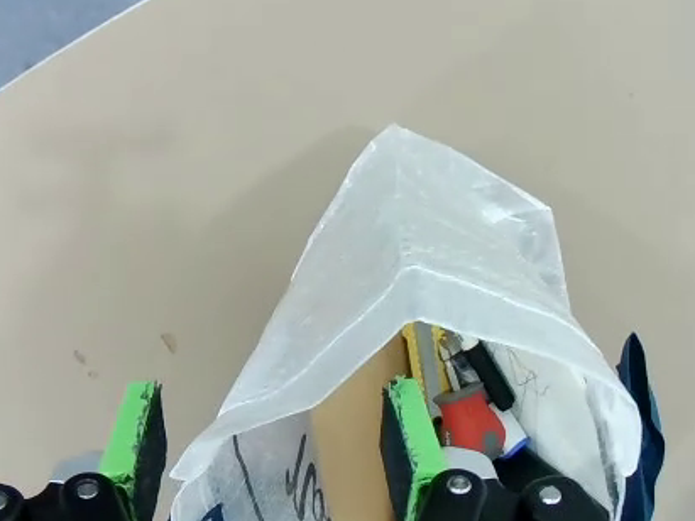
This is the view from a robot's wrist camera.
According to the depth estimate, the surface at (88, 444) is 14.3 in from the camera.
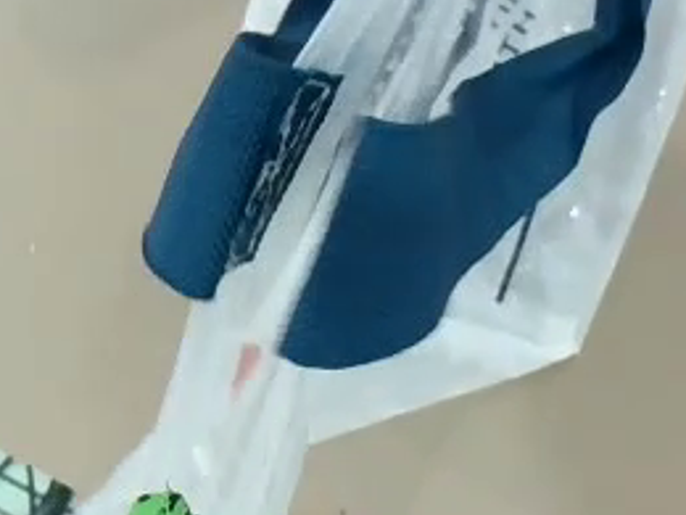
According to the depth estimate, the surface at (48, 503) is 23.4 in from the camera.
